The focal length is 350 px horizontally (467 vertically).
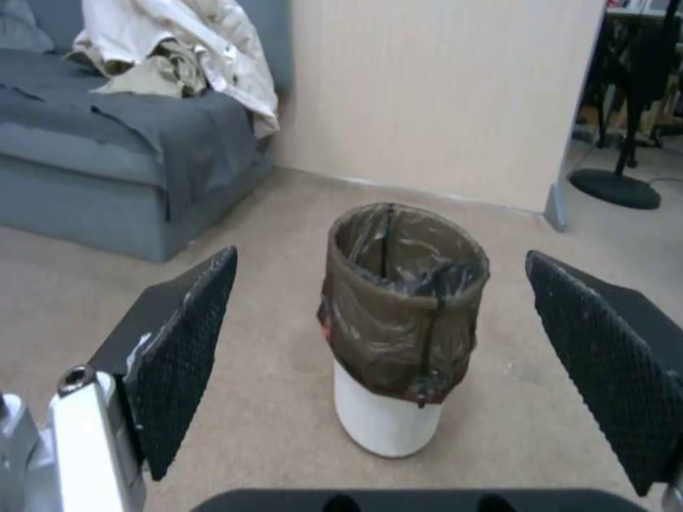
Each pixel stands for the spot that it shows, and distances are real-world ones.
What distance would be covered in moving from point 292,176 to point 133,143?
0.738 m

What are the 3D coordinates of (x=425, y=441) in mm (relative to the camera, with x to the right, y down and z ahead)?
(134, 221, 554)

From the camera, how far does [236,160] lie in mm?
1092

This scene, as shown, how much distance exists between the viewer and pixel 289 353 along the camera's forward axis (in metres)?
0.703

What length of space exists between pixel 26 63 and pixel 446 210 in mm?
1486

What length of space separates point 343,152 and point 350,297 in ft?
3.507

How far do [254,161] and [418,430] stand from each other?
0.937 metres

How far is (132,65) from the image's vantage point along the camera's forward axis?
1123 millimetres

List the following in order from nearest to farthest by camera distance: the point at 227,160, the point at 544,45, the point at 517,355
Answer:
the point at 517,355
the point at 227,160
the point at 544,45

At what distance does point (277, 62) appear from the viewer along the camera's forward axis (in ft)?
4.297

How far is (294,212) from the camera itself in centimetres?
121.5

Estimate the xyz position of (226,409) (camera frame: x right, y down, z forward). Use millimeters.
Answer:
(-191, 193, 583)

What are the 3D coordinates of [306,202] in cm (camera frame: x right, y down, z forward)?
(-12.7, -14.5, 129.0)

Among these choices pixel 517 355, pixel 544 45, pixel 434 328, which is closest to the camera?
pixel 434 328

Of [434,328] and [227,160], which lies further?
[227,160]

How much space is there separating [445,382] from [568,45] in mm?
1224

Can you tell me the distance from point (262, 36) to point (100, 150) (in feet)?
2.163

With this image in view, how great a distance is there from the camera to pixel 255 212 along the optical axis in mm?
1194

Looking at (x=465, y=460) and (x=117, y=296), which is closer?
(x=465, y=460)

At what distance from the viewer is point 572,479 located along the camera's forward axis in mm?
548

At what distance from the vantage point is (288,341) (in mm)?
730

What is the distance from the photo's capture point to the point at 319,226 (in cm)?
115.6

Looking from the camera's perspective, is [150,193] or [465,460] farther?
[150,193]
